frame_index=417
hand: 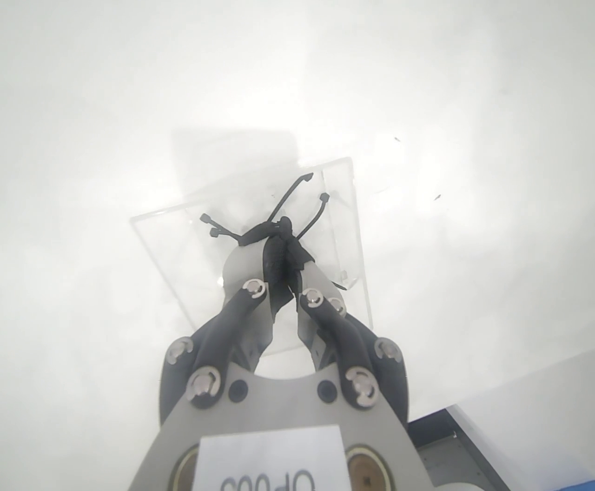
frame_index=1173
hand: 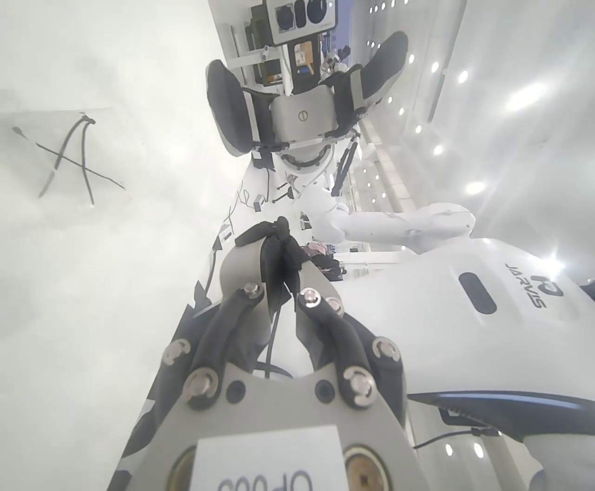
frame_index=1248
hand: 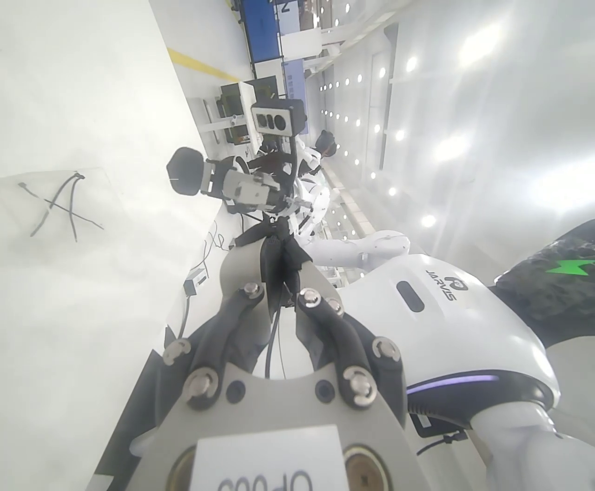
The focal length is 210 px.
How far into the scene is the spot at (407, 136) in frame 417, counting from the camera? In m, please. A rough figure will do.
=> 0.12 m
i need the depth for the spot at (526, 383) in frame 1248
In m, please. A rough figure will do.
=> 0.28 m
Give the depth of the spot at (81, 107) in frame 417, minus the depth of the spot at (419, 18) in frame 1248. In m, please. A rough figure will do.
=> -3.91 m
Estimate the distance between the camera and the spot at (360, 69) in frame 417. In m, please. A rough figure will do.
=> 0.11 m
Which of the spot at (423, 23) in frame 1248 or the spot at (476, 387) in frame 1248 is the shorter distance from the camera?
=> the spot at (476, 387) in frame 1248
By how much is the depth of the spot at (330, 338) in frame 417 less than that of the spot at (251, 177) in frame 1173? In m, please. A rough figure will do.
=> 2.41 m
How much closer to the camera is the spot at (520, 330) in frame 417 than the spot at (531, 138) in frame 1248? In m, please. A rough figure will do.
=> 2.71 m
